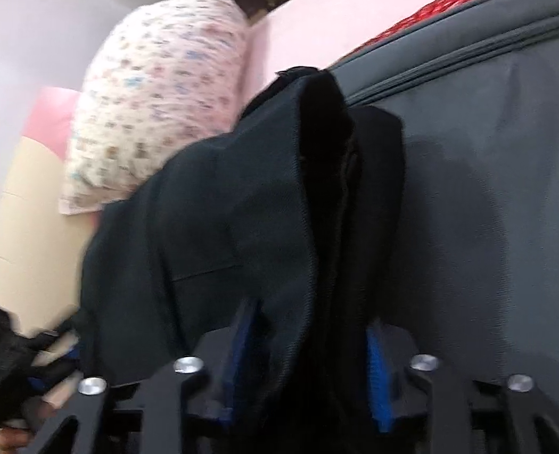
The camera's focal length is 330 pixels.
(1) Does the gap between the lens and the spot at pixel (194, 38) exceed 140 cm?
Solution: Nope
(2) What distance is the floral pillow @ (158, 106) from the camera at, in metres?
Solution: The camera is 0.683 m from the floral pillow @ (158, 106).
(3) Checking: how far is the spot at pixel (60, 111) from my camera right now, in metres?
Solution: Roughly 1.198 m from the viewpoint.
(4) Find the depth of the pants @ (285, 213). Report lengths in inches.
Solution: 4.4 in or so.
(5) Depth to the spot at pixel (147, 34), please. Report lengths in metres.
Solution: The depth is 0.751 m.
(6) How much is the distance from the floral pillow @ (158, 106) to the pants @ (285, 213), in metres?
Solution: My estimate is 0.690 m.
